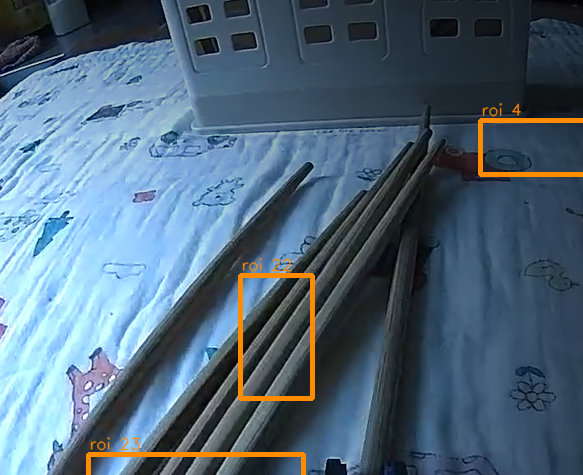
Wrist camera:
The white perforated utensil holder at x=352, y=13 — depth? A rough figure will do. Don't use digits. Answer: Nine inches
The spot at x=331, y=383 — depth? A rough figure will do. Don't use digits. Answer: Six inches
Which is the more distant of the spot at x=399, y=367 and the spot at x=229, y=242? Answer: The spot at x=229, y=242
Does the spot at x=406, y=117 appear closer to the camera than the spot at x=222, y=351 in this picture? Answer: No
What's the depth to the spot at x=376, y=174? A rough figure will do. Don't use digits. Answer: Nine inches
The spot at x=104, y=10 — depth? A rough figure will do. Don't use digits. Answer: Thirty-four inches
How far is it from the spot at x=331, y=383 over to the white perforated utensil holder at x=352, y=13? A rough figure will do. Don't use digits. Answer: Seven inches
